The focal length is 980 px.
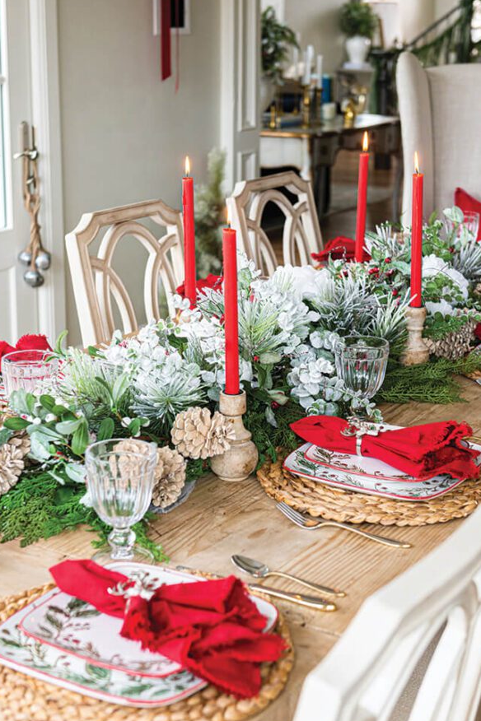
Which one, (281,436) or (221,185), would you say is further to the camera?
(221,185)

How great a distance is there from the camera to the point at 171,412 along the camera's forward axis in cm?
128

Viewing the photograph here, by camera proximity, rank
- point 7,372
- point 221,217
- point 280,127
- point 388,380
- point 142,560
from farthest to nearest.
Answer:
point 280,127 → point 221,217 → point 388,380 → point 7,372 → point 142,560

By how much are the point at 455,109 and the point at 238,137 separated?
2.94 ft

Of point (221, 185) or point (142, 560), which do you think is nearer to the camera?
point (142, 560)

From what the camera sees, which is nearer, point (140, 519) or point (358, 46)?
point (140, 519)

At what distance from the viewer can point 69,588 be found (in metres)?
0.92

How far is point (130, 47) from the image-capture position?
346 cm

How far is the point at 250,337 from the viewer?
141cm

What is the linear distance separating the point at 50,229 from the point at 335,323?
1777 millimetres

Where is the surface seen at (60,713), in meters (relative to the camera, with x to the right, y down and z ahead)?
(-0.14, 0.28, 0.77)

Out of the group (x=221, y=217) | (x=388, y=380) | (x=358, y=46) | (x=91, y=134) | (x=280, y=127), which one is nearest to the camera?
(x=388, y=380)

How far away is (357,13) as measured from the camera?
28.8 feet

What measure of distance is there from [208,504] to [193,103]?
293 cm

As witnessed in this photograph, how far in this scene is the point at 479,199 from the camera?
3.74 m

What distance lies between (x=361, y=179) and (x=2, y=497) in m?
0.96

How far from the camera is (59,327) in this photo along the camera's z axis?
3.28m

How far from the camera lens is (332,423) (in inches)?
52.9

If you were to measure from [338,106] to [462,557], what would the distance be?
303 inches

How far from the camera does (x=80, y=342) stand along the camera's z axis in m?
3.50

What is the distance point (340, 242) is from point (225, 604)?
1325 mm

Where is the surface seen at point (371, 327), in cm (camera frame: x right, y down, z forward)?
(22, -5, 165)

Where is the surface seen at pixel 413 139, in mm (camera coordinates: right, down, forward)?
(652, -831, 3679)
